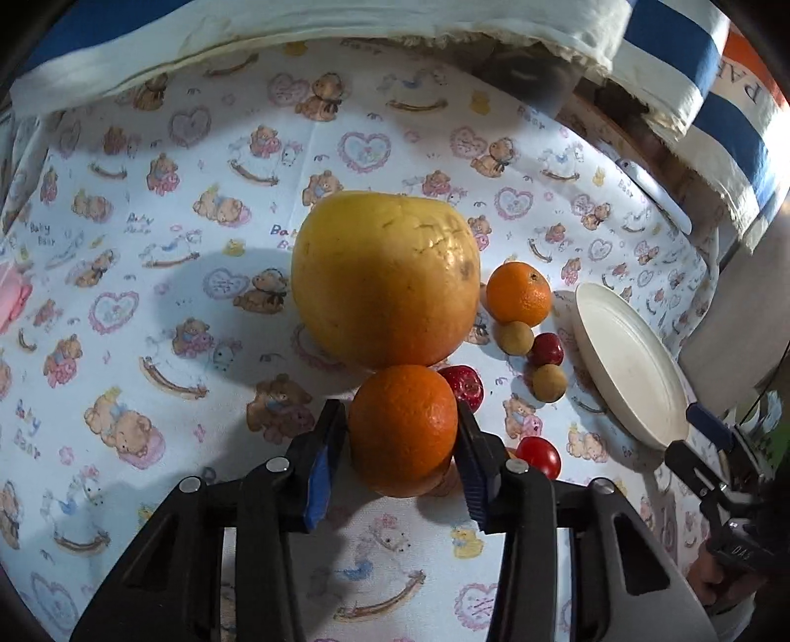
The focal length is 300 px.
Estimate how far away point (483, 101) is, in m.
0.160
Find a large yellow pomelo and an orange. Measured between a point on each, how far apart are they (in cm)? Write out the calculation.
Large yellow pomelo: pixel (385, 270), depth ≈ 9.9 cm
Orange: pixel (404, 411), depth ≈ 9.1 cm
Difference in the image plane ≈ 4.5 cm
Depth difference = 9.9 − 9.1 = 0.8 cm
Straight-line distance = √(difference in the image plane² + depth difference²) = √(4.5² + 0.8²) = 4.6 cm
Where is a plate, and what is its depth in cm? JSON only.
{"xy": [632, 369], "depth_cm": 23.6}
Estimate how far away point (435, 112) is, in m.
0.167
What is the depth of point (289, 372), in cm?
13.7
